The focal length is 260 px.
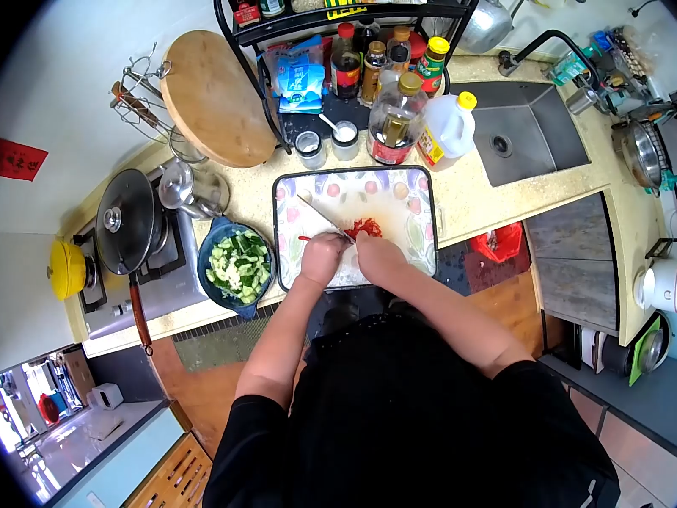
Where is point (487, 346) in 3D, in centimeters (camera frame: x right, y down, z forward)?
(21.4, 13.3, 31.5)

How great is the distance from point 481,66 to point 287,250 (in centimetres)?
86.2

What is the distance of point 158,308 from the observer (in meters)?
0.66

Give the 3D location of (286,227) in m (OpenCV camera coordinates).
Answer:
(-0.126, -0.065, 0.624)

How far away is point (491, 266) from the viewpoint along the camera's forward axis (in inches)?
55.66

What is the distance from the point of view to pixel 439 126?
1.500ft

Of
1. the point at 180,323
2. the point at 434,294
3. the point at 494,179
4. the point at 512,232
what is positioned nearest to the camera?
the point at 434,294

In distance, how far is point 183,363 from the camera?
147.3cm

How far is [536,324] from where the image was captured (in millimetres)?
1449

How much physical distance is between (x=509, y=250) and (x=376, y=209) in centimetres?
99.2

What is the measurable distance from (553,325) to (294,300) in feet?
5.80

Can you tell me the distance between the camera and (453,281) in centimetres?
145.3

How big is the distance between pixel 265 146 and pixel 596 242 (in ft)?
4.62

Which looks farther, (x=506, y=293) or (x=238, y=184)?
(x=506, y=293)

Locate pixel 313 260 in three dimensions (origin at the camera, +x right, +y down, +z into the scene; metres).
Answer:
(-0.051, 0.014, 0.535)

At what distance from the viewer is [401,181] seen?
0.61 m

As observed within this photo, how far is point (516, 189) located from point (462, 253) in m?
0.85

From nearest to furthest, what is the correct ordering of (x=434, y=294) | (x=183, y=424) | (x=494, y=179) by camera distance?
1. (x=434, y=294)
2. (x=494, y=179)
3. (x=183, y=424)

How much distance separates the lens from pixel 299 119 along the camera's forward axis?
60.2 centimetres

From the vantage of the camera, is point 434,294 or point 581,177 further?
point 581,177

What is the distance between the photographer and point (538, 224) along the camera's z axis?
4.093 ft

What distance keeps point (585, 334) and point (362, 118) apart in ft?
5.60

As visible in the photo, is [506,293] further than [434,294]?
Yes
